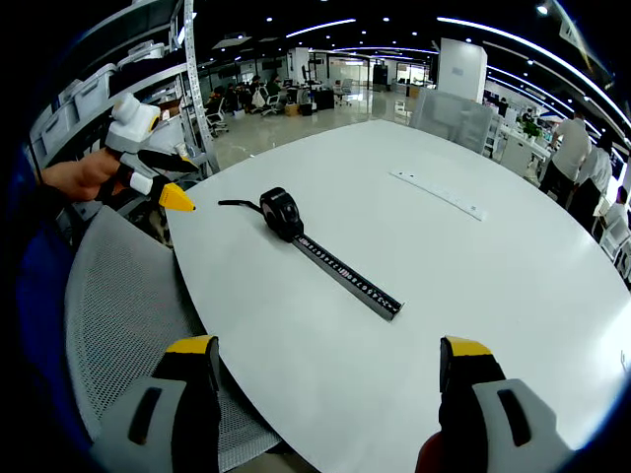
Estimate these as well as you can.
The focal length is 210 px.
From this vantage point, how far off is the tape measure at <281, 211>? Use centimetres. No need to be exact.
35
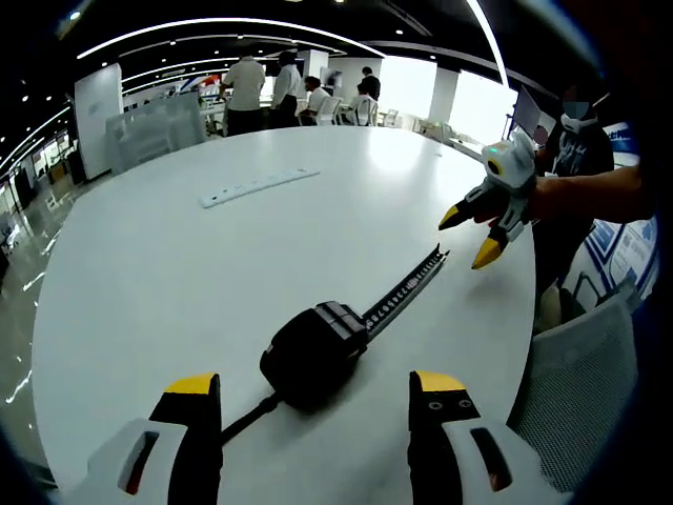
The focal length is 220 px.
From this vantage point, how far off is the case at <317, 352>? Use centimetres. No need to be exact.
13
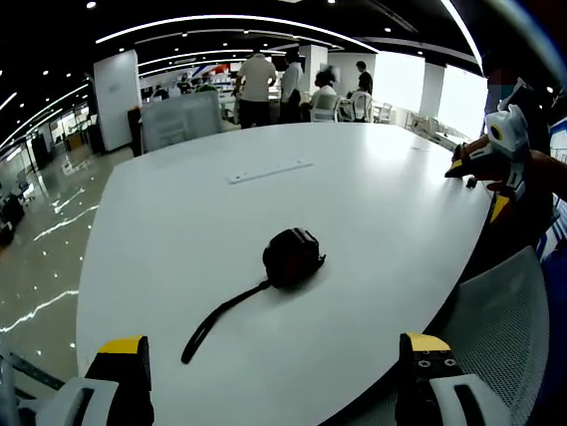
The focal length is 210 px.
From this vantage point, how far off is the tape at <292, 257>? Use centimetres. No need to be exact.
29
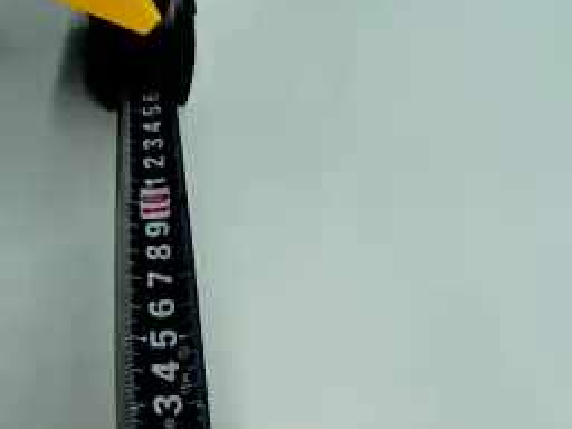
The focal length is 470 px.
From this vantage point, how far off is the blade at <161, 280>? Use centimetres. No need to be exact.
14
